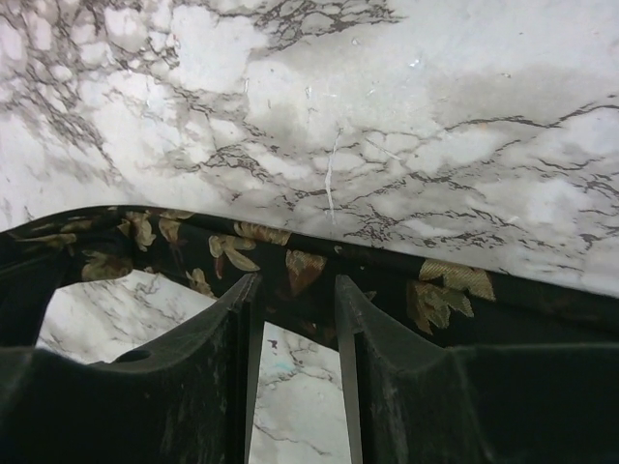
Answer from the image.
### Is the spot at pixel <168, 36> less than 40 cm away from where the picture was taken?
Yes.

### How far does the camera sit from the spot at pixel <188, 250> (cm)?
21.2 cm, roughly.

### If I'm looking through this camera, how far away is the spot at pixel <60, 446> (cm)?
Close to 3.8 cm.

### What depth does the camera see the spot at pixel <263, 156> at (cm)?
Roughly 19.0 cm.

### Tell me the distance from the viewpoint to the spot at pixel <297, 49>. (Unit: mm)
Approximately 169 mm.

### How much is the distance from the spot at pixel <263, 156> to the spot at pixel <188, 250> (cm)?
roughly 7.0 cm

